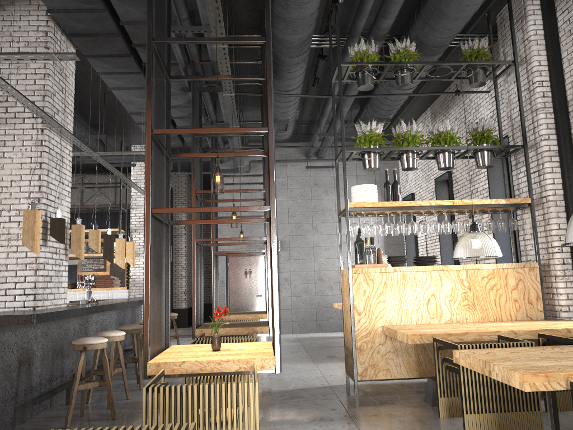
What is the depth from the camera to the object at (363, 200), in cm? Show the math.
Edge pixels: (351, 200), (378, 200)
Real size across the view ≈ 33.9 cm
Size in the image = 378 - 351 = 27 px
Focal length ≈ 500 px
Depth = focal length × real size / size in the image = 500 × 33.9 / 27 = 627.8 cm
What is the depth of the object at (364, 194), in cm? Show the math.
Edge pixels: (351, 195), (377, 194)
Real size across the view ≈ 33.6 cm
Size in the image = √((377 - 351)² + (195 - 194)²) = 26 px
Depth = focal length × real size / size in the image = 500 × 33.6 / 26 = 646.2 cm
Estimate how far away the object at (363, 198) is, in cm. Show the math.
Edge pixels: (351, 199), (377, 199)
Real size across the view ≈ 34.1 cm
Size in the image = 377 - 351 = 26 px
Depth = focal length × real size / size in the image = 500 × 34.1 / 26 = 655.8 cm
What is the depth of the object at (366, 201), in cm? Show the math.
Edge pixels: (351, 200), (377, 200)
Real size across the view ≈ 33.5 cm
Size in the image = 377 - 351 = 26 px
Depth = focal length × real size / size in the image = 500 × 33.5 / 26 = 644.2 cm
